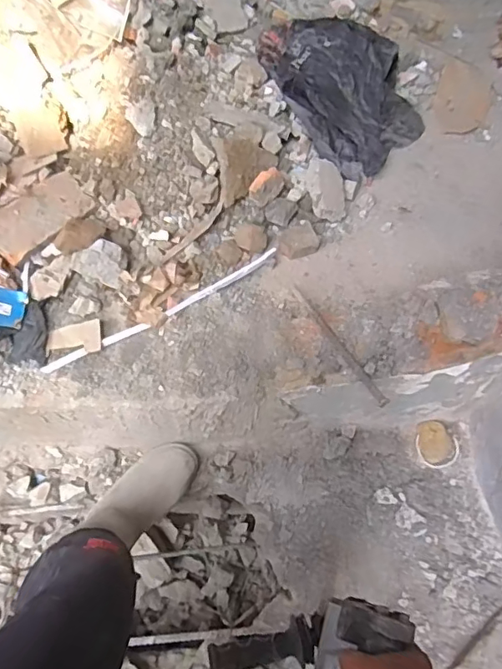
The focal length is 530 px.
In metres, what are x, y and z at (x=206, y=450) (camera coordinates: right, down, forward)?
(-0.093, 0.245, 1.127)

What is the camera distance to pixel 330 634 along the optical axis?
2.106ft

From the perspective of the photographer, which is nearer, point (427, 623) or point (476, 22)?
point (427, 623)

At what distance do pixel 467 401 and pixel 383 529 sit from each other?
1.029 ft

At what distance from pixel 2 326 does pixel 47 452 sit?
0.322 m

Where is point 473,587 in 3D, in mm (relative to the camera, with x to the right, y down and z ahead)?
(436, 496, 1047)

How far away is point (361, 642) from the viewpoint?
21.29 inches

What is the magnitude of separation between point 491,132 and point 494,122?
4.2 cm

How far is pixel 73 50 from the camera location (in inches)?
43.58

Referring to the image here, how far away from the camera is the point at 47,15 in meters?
1.064

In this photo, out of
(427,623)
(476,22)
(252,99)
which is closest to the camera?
(427,623)

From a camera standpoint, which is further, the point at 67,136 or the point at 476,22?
the point at 476,22

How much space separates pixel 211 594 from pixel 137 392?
2.095 feet

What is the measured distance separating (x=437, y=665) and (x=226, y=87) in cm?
121.8

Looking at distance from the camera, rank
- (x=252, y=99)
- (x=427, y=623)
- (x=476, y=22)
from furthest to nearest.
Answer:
(x=476, y=22)
(x=252, y=99)
(x=427, y=623)

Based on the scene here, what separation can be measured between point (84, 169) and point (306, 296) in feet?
1.688

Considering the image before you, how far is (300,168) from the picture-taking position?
1171mm

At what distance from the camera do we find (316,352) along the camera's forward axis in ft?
3.095

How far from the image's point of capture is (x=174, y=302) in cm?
100.7

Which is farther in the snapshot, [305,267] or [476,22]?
[476,22]

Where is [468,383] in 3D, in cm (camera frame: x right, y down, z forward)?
(39.7, 9.0, 96.4)

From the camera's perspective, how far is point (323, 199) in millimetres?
1109

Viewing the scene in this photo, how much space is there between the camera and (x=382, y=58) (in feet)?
4.160
